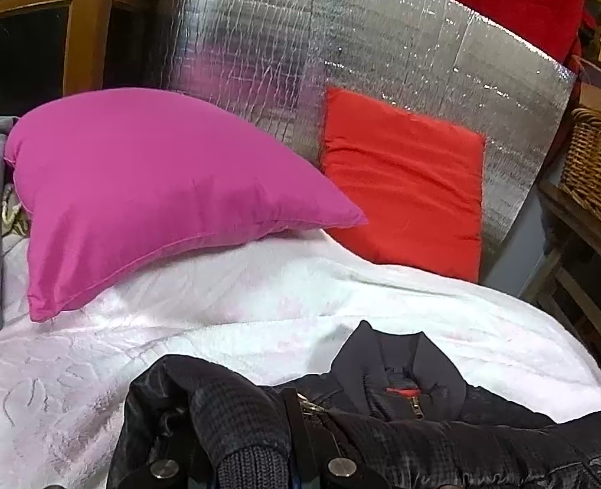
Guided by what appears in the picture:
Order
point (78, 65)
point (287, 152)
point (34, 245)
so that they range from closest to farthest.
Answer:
point (34, 245) < point (287, 152) < point (78, 65)

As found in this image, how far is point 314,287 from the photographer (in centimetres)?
46.7

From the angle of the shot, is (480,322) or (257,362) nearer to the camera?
(257,362)

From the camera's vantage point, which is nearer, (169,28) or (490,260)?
(169,28)

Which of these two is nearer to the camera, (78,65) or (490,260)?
(78,65)

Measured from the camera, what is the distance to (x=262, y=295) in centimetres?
42.5

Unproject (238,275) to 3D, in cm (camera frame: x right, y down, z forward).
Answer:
(-7.2, 3.6, 42.1)

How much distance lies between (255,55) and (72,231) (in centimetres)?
67.0

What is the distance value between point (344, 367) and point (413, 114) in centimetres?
64.9

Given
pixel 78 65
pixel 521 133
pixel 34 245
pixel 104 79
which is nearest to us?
pixel 34 245

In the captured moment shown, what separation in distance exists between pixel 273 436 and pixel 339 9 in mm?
851

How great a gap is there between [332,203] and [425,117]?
20.19 inches

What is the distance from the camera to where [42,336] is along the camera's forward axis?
314 mm

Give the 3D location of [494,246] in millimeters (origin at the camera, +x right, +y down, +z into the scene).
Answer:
(567, -16, 956)

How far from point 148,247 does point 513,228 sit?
1043mm

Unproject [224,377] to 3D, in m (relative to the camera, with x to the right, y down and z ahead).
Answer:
(-0.022, 0.040, 0.102)

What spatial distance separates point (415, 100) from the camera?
0.793m

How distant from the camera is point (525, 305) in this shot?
2.292 feet

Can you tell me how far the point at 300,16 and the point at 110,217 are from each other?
681mm

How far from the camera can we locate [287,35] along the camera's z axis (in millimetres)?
732

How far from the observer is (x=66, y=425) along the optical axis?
0.756 feet

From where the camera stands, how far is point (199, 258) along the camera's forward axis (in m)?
0.410

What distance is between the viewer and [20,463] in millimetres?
182
